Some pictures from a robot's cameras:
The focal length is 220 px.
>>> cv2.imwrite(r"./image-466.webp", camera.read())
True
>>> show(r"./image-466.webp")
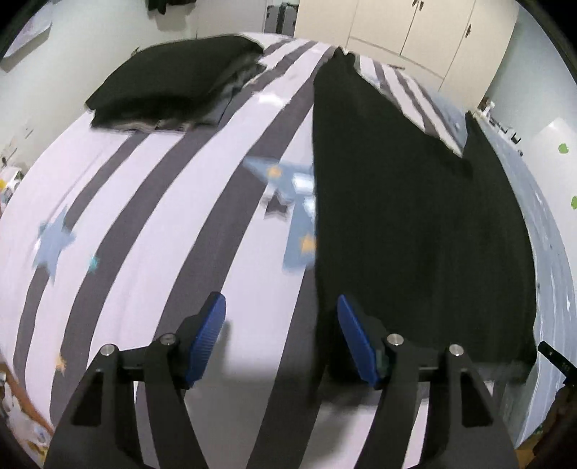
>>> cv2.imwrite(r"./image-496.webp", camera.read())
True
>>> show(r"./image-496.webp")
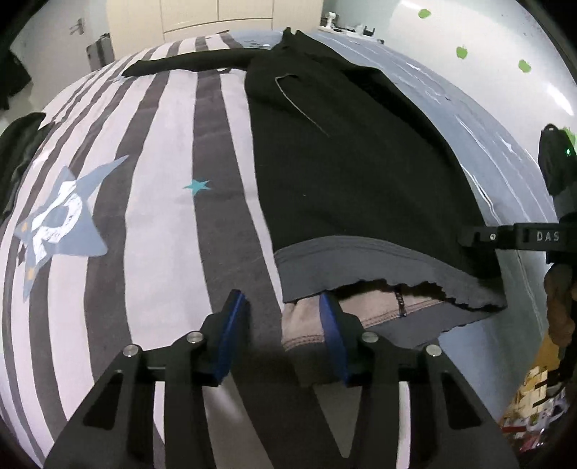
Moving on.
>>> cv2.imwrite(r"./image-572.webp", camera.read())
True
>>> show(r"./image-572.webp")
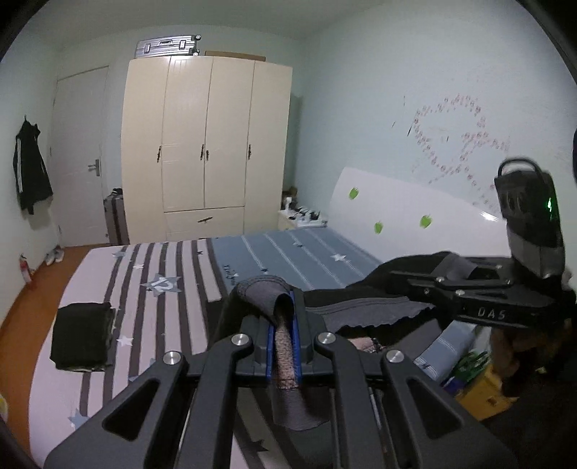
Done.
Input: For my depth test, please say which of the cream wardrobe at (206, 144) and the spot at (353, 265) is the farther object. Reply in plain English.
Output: Between the spot at (353, 265) and the cream wardrobe at (206, 144), the one that lies farther from the camera is the cream wardrobe at (206, 144).
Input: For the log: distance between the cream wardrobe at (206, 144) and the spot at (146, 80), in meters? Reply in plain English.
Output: Going straight from the cream wardrobe at (206, 144) to the spot at (146, 80) covers 0.831 m.
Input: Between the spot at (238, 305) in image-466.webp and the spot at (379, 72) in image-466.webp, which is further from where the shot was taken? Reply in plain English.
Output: Between the spot at (238, 305) in image-466.webp and the spot at (379, 72) in image-466.webp, the one that lies farther from the camera is the spot at (379, 72) in image-466.webp.
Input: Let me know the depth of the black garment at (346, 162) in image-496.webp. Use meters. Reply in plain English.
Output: The distance between the camera and the black garment at (346, 162) in image-496.webp comes out to 0.177 m.
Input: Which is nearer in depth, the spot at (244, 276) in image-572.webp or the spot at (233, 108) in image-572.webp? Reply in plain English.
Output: Of the spot at (233, 108) in image-572.webp and the spot at (244, 276) in image-572.webp, the one nearer the lens is the spot at (244, 276) in image-572.webp.
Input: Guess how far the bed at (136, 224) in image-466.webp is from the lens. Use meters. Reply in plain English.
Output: The scene depth at the bed at (136, 224) in image-466.webp is 0.196 m.
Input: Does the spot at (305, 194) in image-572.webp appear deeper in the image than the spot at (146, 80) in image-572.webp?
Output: Yes.
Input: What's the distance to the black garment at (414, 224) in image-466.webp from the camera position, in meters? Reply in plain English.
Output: From the lens, the black garment at (414, 224) in image-466.webp is about 0.219 m away.
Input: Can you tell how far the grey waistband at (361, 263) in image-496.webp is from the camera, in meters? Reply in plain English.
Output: Along the camera's viewing axis, the grey waistband at (361, 263) in image-496.webp is 0.120 m out.
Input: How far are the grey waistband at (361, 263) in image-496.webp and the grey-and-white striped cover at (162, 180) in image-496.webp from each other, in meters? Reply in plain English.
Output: Taking depth into account, the grey waistband at (361, 263) in image-496.webp and the grey-and-white striped cover at (162, 180) in image-496.webp are 0.180 m apart.
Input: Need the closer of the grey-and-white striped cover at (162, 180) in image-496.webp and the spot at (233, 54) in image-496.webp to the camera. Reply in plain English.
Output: Between the grey-and-white striped cover at (162, 180) in image-496.webp and the spot at (233, 54) in image-496.webp, the one closer to the camera is the grey-and-white striped cover at (162, 180) in image-496.webp.
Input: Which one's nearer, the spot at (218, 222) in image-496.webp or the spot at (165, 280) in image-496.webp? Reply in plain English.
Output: Between the spot at (218, 222) in image-496.webp and the spot at (165, 280) in image-496.webp, the one that comes first in depth is the spot at (165, 280) in image-496.webp.
